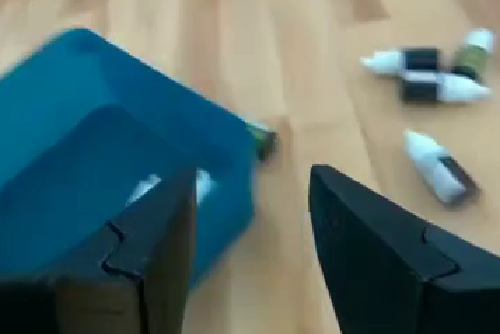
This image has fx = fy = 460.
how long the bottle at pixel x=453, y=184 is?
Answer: 5cm
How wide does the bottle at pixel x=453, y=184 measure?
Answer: 2cm
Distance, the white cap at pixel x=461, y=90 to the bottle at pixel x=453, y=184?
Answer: 7cm
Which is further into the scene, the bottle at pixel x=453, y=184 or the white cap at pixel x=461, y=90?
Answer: the white cap
